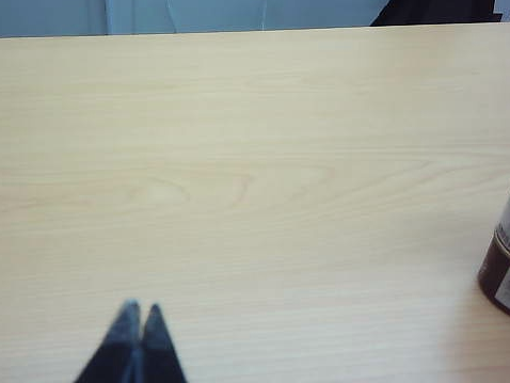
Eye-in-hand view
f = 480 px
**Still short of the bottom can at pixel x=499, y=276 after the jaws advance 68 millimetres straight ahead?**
Yes

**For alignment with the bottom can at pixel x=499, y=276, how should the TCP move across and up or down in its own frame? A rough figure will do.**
Right: 19 centimetres and down: 13 centimetres

